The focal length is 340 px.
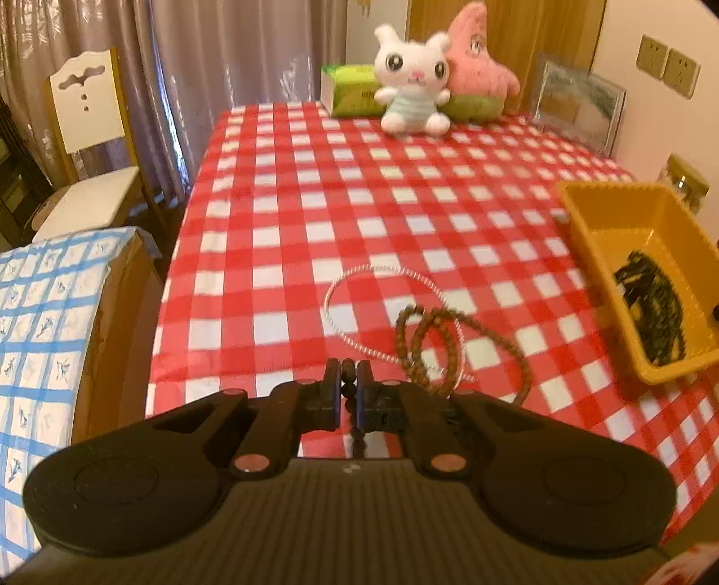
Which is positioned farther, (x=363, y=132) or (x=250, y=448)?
(x=363, y=132)

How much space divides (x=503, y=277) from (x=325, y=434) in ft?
0.736

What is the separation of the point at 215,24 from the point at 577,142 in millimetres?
1345

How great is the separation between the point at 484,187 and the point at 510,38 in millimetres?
428

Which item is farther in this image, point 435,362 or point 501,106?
point 501,106

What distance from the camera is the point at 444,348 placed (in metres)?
0.256

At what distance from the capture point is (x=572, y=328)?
0.893 feet

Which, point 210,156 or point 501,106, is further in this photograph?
point 501,106

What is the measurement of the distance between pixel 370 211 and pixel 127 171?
47.14 inches

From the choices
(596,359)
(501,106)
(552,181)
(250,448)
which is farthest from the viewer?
(501,106)

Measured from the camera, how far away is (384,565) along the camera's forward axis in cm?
3.5

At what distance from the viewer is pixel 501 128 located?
565 mm

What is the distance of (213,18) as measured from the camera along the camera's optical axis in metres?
0.943

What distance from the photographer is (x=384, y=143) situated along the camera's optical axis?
0.476 m

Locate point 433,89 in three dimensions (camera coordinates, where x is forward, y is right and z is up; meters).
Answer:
(0.448, 0.128, 0.304)

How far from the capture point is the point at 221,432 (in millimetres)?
71

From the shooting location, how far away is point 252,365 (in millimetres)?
236

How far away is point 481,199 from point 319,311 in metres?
0.262

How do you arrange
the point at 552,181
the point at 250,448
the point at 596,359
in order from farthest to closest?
the point at 552,181, the point at 596,359, the point at 250,448

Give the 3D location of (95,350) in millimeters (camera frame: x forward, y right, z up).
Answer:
(540, -531, -135)

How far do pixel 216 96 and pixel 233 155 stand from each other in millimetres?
1106

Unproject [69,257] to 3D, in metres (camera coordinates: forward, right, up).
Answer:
(0.659, -0.751, 0.075)

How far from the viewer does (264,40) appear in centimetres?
108.9
